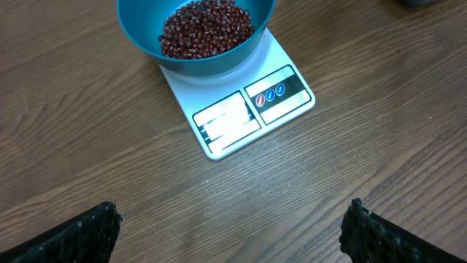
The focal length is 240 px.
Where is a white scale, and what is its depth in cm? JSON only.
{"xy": [244, 109], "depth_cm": 29.2}
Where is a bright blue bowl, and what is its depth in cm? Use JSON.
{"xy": [198, 33], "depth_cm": 29.2}
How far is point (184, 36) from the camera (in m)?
0.294
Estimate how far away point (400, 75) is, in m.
0.311
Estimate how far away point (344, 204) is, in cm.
26.9
